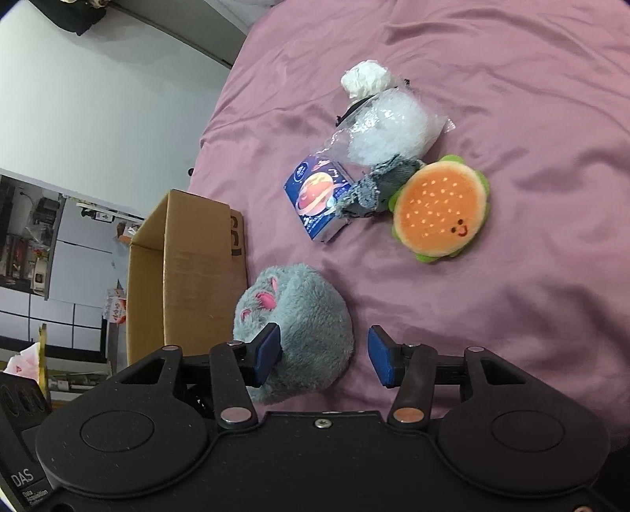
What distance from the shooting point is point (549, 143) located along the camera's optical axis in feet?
0.399

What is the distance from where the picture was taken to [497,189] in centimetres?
14.7

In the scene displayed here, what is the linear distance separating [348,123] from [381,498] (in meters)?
0.177

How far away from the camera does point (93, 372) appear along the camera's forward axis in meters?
2.040

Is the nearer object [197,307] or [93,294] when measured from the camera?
[197,307]

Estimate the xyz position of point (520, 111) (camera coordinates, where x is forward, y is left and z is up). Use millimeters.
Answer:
(136, -124, 93)

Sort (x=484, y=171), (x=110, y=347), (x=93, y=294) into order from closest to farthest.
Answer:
(x=484, y=171), (x=93, y=294), (x=110, y=347)

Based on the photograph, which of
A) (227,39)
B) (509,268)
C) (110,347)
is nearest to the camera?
(509,268)

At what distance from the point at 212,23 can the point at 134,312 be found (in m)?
1.330

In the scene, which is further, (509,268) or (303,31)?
(303,31)

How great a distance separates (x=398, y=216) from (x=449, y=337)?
0.242 feet

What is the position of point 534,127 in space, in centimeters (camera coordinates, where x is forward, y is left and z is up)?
(12.9, -12.6, 8.0)

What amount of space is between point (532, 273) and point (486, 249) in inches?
1.21

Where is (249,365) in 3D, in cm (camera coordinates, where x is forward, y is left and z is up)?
(9.7, 2.6, -3.7)

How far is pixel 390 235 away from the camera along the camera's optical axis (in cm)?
19.4

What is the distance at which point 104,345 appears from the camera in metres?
2.258

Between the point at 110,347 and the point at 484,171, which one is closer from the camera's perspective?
the point at 484,171

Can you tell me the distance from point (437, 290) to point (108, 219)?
1.634 meters

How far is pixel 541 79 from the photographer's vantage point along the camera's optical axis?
0.126 meters

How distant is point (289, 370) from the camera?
0.477 feet

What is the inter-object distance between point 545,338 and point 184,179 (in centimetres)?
145.6

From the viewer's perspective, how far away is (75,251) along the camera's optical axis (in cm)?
168.3

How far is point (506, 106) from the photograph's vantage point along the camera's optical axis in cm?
14.3
